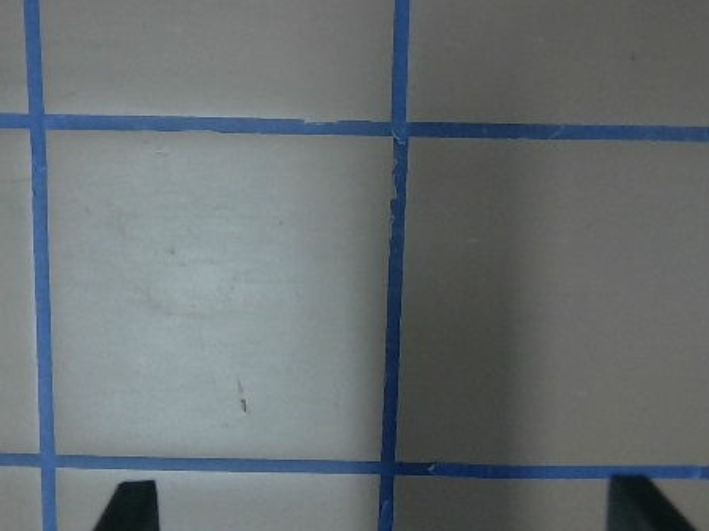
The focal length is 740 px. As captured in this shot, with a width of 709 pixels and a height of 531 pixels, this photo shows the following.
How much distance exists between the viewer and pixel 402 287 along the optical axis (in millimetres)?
506

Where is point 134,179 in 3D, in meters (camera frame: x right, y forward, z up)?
(-0.147, 0.483, 0.057)

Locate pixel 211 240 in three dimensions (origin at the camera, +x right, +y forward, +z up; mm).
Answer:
(-97, 494, 17)

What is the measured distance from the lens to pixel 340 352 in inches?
20.23

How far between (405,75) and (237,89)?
110 mm

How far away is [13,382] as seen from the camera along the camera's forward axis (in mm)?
508

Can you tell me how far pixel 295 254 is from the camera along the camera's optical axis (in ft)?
1.635

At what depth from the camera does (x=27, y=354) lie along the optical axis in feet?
1.654

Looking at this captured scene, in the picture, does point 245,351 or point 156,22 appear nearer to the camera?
point 156,22

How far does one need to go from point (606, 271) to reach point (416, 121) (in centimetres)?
16.6

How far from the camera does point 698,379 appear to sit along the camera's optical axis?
0.528 meters

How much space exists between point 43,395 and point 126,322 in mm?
80

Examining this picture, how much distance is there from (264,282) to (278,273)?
12 millimetres

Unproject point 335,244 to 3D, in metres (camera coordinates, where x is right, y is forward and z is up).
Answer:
(-0.013, 0.498, 0.014)

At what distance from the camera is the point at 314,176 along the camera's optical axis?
1.602ft

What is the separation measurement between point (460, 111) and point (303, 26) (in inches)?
4.60

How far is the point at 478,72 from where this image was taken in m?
0.479

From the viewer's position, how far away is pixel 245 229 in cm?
49.3

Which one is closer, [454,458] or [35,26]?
[35,26]

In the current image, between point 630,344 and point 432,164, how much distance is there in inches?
7.38
